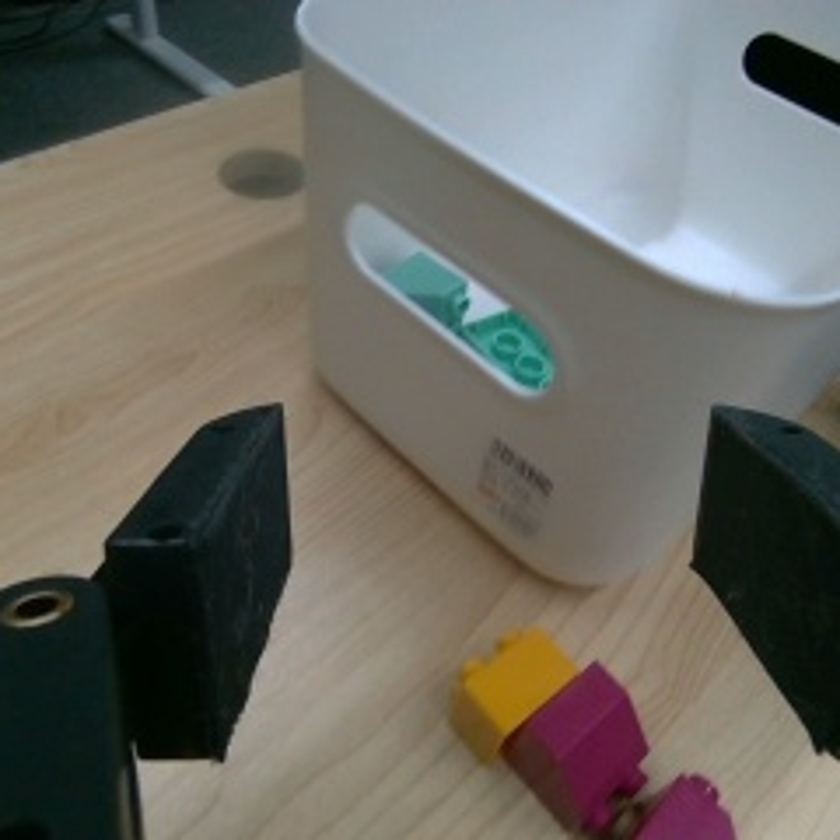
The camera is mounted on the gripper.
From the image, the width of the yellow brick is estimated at 0.9 in.
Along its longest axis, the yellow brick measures 1.5 in.
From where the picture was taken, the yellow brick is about 8.7 in away.
